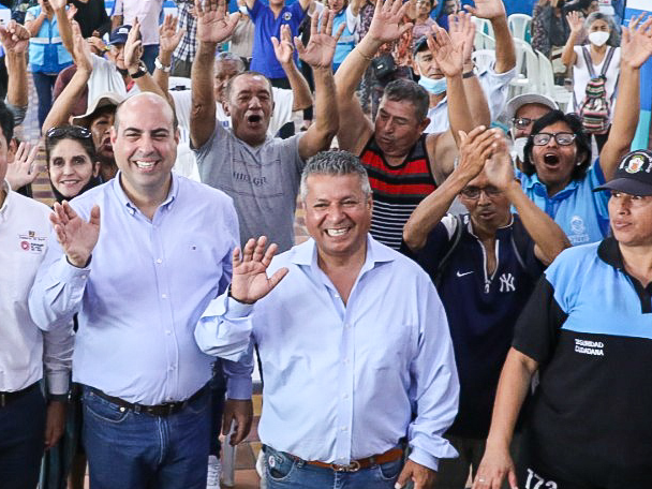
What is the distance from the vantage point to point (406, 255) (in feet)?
10.9

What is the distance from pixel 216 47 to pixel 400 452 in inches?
71.1

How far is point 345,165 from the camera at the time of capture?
8.84ft

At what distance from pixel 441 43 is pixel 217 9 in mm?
939

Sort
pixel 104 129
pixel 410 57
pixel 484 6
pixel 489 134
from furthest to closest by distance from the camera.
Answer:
pixel 410 57 > pixel 484 6 > pixel 104 129 > pixel 489 134

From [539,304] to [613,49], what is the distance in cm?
532

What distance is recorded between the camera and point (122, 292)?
111 inches

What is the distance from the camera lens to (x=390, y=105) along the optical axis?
147 inches

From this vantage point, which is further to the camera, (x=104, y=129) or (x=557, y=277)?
(x=104, y=129)

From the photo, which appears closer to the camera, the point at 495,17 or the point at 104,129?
the point at 104,129

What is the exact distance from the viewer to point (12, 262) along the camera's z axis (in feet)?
9.09

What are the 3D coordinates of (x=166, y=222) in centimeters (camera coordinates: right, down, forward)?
(-44, -6, 287)

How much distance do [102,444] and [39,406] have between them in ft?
0.72

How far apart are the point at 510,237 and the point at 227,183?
41.8 inches

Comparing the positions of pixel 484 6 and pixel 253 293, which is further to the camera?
pixel 484 6

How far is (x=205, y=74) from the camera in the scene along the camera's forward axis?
12.7 ft

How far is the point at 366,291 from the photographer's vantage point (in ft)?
9.08

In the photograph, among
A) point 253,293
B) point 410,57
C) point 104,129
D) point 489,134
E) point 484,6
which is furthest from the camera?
point 410,57

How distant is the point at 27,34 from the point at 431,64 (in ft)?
7.23

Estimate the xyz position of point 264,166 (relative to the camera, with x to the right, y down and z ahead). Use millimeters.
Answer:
(-228, -285, 3872)

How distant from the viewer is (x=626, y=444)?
284cm

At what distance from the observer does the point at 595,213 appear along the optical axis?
11.8 ft

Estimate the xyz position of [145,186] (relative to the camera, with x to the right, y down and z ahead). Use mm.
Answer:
(-487, -158, 2815)
